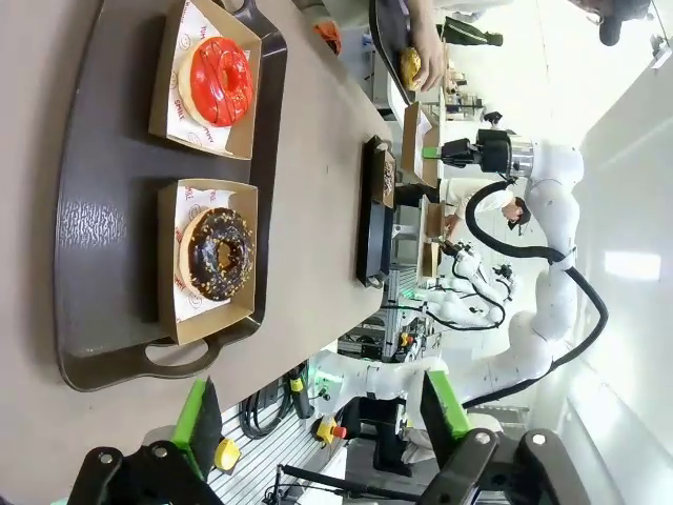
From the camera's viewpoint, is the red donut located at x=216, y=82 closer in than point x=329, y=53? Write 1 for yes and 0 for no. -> 1
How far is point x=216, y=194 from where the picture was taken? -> 0.372 m
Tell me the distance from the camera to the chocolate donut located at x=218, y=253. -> 0.356 m
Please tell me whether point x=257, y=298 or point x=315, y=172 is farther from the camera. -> point x=315, y=172
